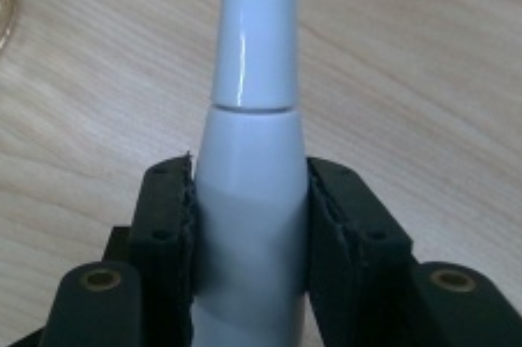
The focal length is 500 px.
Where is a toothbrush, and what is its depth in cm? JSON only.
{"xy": [252, 176], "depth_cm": 8.8}
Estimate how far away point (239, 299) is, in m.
0.092
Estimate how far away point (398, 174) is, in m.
0.179
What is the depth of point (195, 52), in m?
0.192
